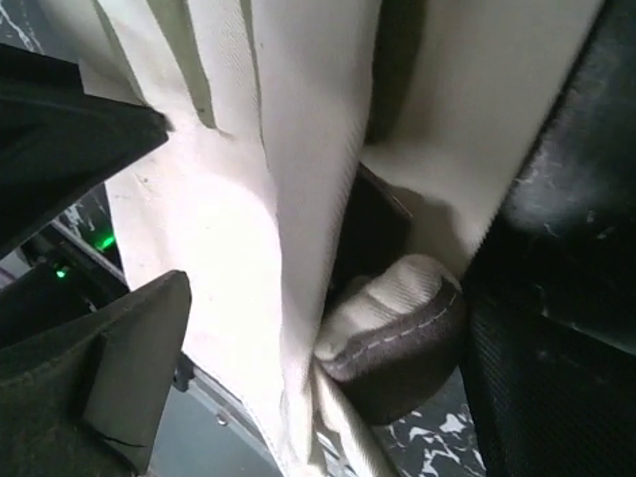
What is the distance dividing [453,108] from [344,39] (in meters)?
0.032

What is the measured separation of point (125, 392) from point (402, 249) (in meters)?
0.076

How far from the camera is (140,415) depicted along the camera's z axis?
0.365 feet

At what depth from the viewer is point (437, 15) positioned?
99 mm

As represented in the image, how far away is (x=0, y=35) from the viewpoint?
243 millimetres

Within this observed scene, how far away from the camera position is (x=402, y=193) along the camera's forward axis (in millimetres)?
132

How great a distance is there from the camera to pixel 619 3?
0.085m

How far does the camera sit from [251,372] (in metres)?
0.245

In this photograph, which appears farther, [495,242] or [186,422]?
[186,422]

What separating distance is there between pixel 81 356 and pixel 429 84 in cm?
8.3

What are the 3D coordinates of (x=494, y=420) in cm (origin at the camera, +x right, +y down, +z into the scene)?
(3.7, 3.8, 11.0)

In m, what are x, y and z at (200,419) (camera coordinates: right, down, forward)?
(-0.090, 0.139, 0.417)

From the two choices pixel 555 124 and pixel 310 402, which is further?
pixel 310 402

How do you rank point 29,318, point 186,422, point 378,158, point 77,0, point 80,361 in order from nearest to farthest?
point 80,361 < point 378,158 < point 77,0 < point 29,318 < point 186,422

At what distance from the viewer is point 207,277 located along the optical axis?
0.706 ft

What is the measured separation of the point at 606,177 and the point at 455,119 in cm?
3.3

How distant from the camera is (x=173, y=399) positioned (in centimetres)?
43.5
